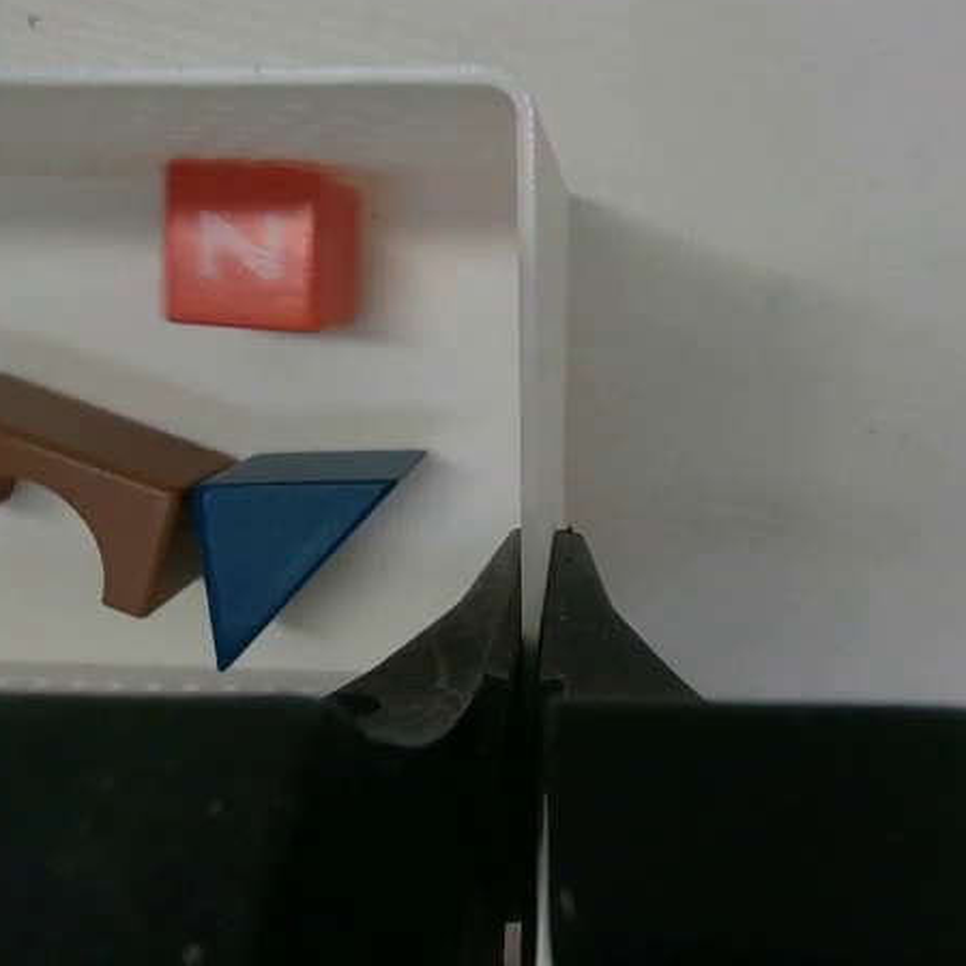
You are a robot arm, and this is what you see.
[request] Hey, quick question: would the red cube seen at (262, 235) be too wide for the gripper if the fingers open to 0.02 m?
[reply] Yes
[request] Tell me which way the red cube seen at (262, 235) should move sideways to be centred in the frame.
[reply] right
